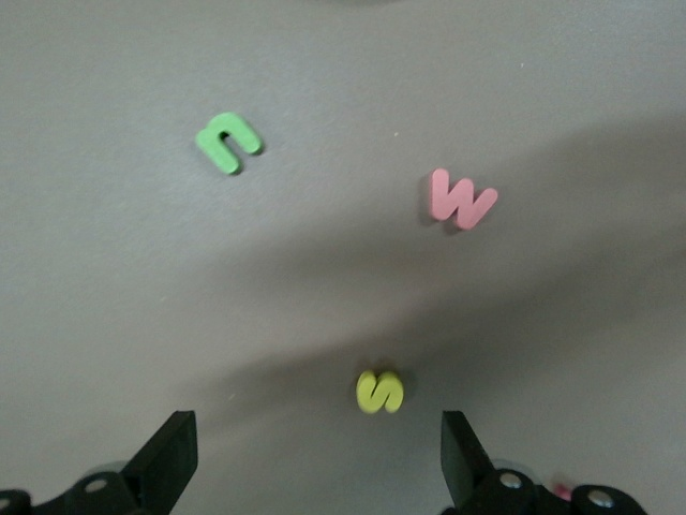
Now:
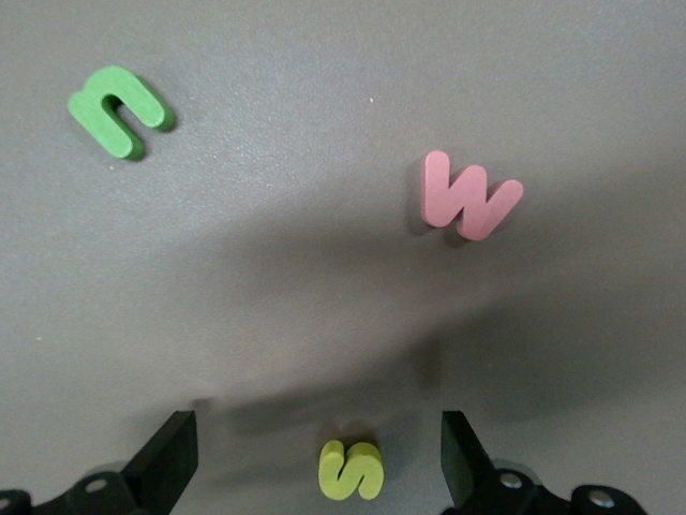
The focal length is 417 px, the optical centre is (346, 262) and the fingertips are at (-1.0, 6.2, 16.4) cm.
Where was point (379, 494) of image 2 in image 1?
[400, 410]
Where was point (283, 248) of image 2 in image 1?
[331, 237]
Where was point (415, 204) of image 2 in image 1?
[424, 205]
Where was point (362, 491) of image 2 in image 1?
[389, 405]
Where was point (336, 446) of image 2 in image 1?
[369, 375]
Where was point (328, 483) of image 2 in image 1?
[364, 401]
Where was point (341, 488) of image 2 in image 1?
[373, 404]
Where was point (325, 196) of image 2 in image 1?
[363, 200]
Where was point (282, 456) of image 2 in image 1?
[330, 382]
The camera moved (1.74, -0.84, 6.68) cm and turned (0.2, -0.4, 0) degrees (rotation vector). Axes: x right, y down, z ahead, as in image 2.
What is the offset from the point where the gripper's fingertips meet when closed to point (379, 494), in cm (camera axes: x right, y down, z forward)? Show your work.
In image 1: (400, 410)
Lens distortion: small
With the camera's turn undone = (400, 410) rotated by (-0.2, 0.4, 0) degrees = (403, 412)
Shift in y = 412 - 494 = -82 px
Pixels from centre = 412 - 262 = 150 px
Depth = (focal length * move down - pixels from centre * move ahead) / shift = (417 * (-0.84) - 150 * 6.68) / (-82) = (-350.28 - 1002) / (-82) = -1352.28 / (-82) = 16.5 cm
Right of the camera = (x - centre x) * depth / focal length = (379 - 346) * 16.5 / 417 = 1.3 cm
Down from the camera = (y - centre y) * depth / focal length = (494 - 262) * 16.5 / 417 = 9.2 cm
Offset = (right, down, depth) - fingertips = (1.3, 9.2, 16.5) - (-1.0, 6.2, 16.4) = (2.3, 3.0, 0.1) cm
If I closed now, would that point be between the fingertips? no
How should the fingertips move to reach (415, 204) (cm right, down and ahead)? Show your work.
In image 1: (424, 205)
Lens distortion: small
With the camera's turn undone = (424, 205) rotated by (-0.2, 0.4, 0) degrees = (427, 206)
Shift in x = 427 - 415 = 12 px
Pixels from centre = 427 - 346 = 81 px
Depth = (focal length * move right - pixels from centre * move ahead) / shift = (417 * 1.74 - 81 * 6.68) / 12 = (725.58 - 541.08) / 12 = 184.5 / 12 = 15.4 cm
Right of the camera = (x - centre x) * depth / focal length = (415 - 346) * 15.4 / 417 = 2.5 cm
Down from the camera = (y - centre y) * depth / focal length = (204 - 262) * 15.4 / 417 = -2.1 cm
Offset = (right, down, depth) - fingertips = (2.5, -2.1, 15.4) - (-1.0, 6.2, 16.4) = (3.5, -8.3, -1.0) cm
If I closed now, would that point be between the fingertips? no
